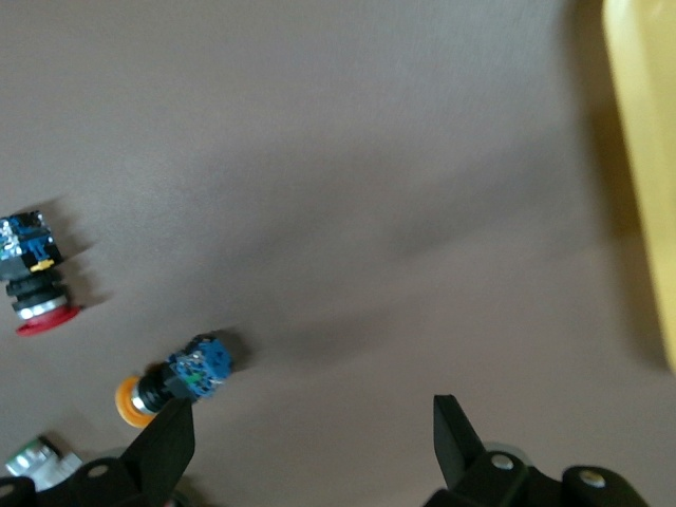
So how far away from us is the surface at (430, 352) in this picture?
It's 28.8 cm away.
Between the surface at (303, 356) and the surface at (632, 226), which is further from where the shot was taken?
That's the surface at (303, 356).
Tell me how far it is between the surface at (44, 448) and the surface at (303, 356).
Roughly 24.1 cm.
